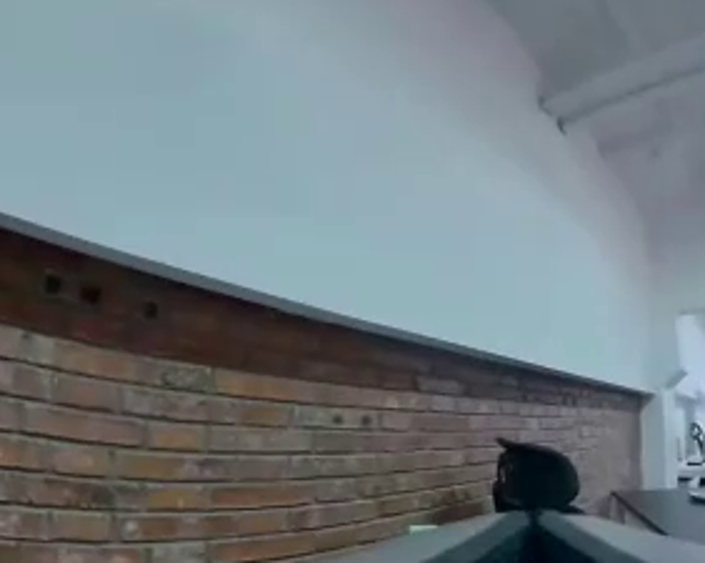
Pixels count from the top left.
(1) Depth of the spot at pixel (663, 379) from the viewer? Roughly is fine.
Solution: Roughly 201 cm.
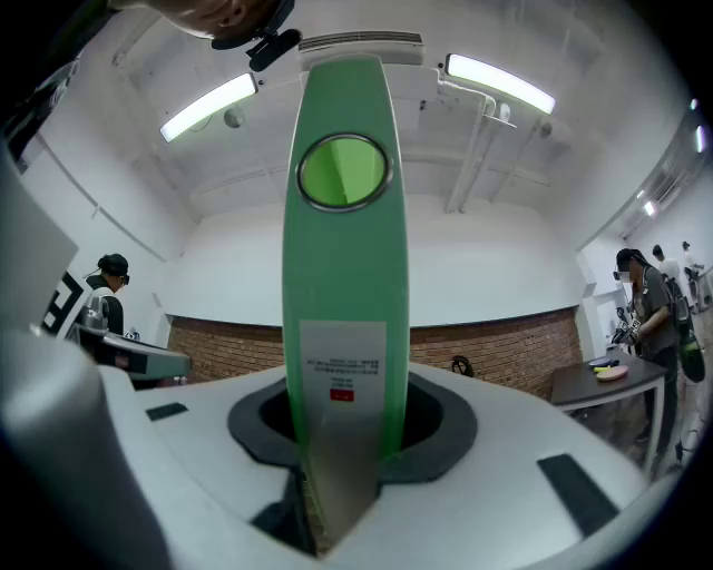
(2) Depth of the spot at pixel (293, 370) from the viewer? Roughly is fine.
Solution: Roughly 6 cm.
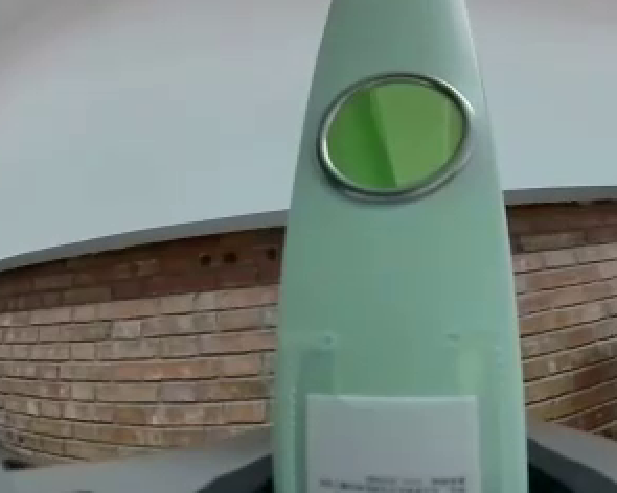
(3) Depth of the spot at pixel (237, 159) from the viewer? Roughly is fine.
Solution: Roughly 85 cm.
